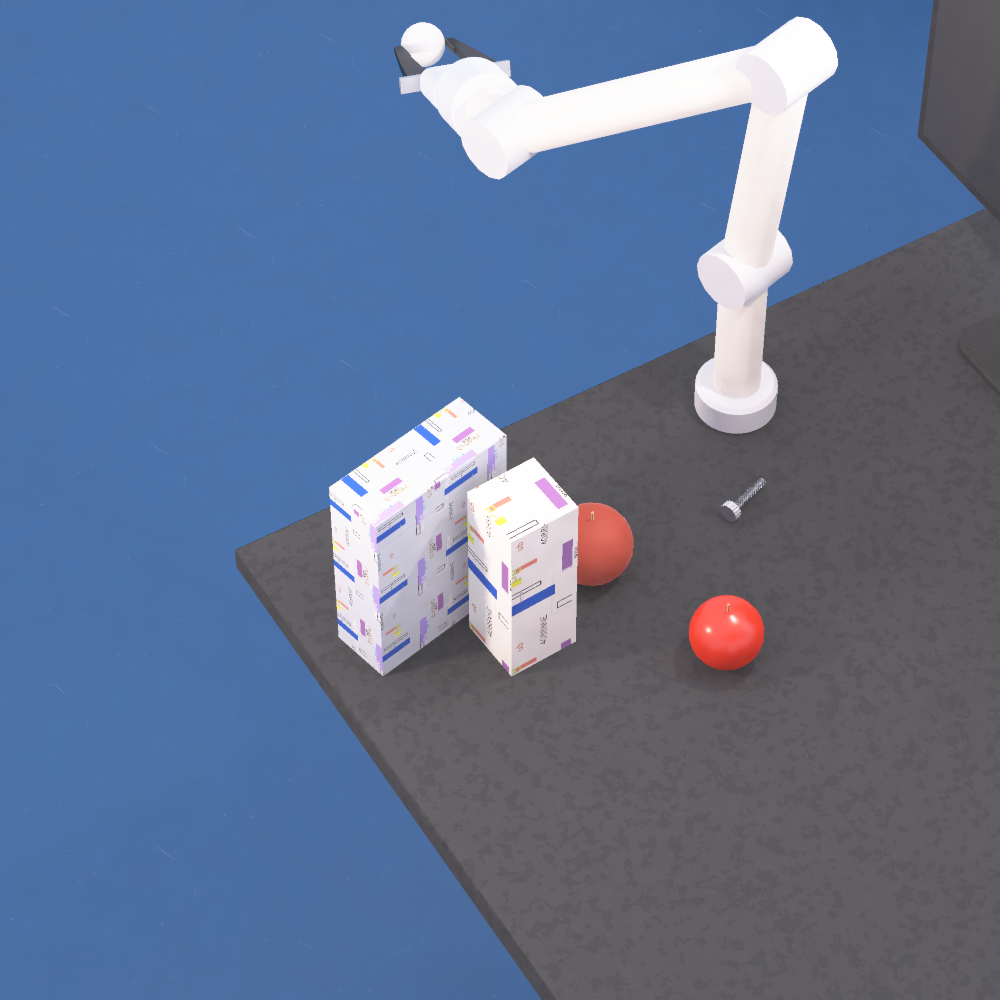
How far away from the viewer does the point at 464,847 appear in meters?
3.12

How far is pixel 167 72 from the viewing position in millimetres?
5031

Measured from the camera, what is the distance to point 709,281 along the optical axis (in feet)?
10.80

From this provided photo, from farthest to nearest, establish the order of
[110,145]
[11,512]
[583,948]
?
1. [110,145]
2. [11,512]
3. [583,948]

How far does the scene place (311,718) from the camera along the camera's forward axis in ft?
14.16

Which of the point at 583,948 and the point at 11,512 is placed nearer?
the point at 583,948

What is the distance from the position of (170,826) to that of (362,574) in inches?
45.07

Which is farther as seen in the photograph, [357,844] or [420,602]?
[357,844]

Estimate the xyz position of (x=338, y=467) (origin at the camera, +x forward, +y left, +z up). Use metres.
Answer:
(4.567, 0.205, 0.041)

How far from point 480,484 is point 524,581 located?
0.10 metres

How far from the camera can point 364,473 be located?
10.206ft

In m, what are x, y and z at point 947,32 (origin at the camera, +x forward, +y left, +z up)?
(3.415, -0.425, 0.444)

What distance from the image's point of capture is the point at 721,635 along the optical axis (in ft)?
10.49

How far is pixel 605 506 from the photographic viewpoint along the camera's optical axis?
129.16 inches

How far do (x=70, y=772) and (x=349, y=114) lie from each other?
1.15 m

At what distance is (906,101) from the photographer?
4.99m

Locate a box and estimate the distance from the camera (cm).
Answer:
(522,566), 312.5 cm

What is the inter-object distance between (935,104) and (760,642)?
2.012 feet
